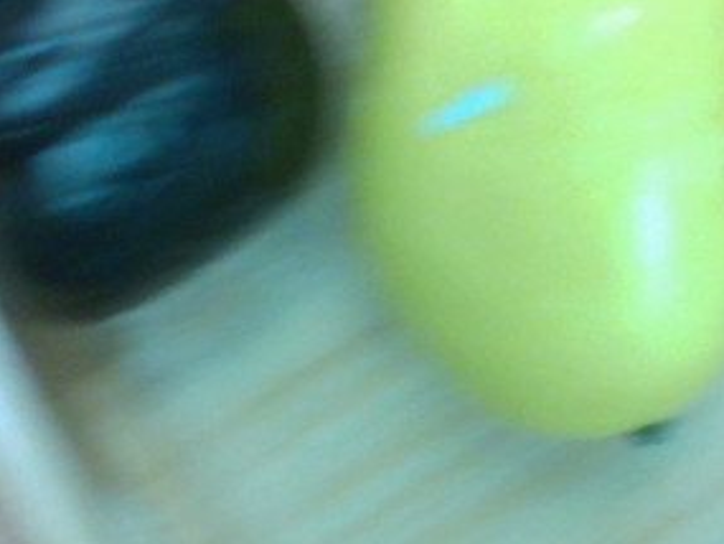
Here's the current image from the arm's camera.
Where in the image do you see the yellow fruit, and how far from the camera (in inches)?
<565, 67>, 8 inches
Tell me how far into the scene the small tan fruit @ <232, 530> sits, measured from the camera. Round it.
No small tan fruit in view, so I can't say.
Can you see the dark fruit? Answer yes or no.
Yes.
